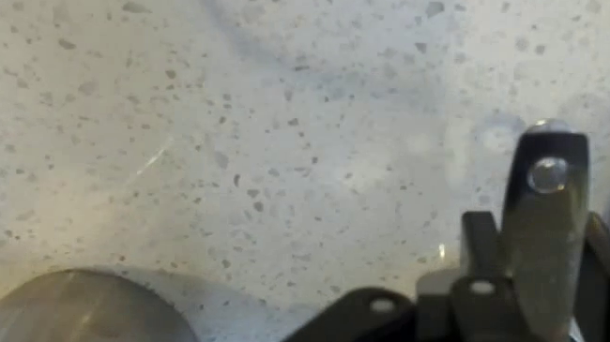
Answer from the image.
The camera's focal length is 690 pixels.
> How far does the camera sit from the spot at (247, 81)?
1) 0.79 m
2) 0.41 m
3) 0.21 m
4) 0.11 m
3
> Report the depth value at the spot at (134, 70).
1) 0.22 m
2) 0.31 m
1
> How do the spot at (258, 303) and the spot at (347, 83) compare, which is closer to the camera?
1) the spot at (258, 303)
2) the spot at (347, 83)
2
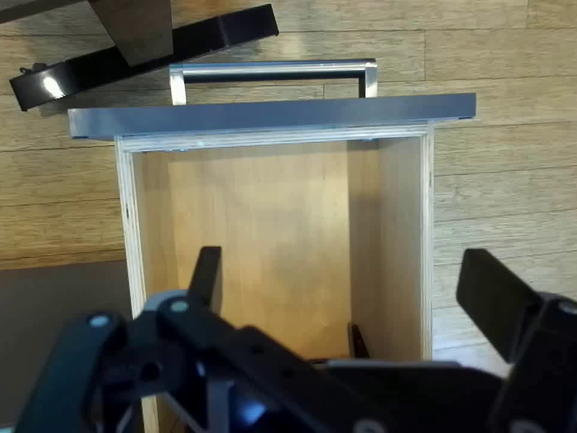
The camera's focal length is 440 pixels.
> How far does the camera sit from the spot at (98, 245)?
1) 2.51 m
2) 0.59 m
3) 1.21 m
3
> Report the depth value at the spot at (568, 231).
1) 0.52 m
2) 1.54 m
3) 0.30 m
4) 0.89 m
2
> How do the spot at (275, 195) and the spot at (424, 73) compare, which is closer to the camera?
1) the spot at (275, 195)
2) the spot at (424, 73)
1
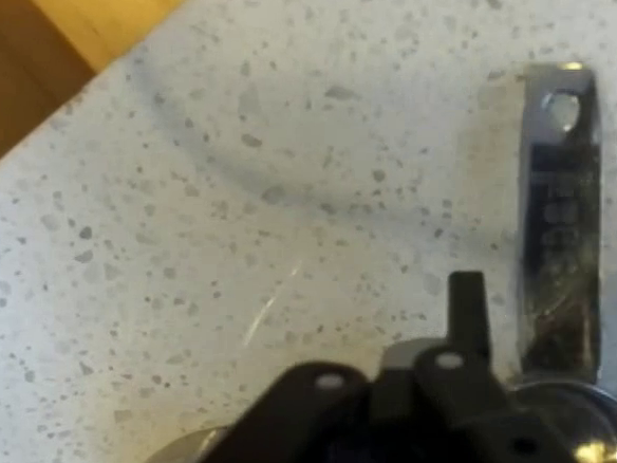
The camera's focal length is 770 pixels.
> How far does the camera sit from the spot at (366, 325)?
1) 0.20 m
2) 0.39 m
1
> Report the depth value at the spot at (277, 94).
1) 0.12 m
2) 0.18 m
2
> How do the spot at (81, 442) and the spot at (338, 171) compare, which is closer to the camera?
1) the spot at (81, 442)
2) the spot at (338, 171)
2
